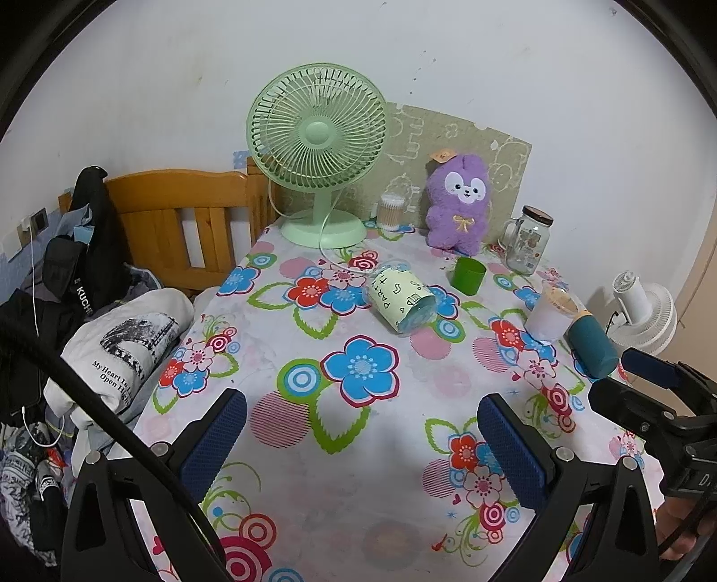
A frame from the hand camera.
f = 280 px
<question>If I stand where the camera is, which way do I move my hand to go from the purple plush toy to the green fan, right or left?</question>
<answer>Left</answer>
<question>Would the green fan need a longer hook than the purple plush toy to pull it in to the camera?</question>
<answer>No</answer>
<question>Of the purple plush toy or the green fan, which would a right-moving sweep hit last?</question>
<answer>The purple plush toy</answer>
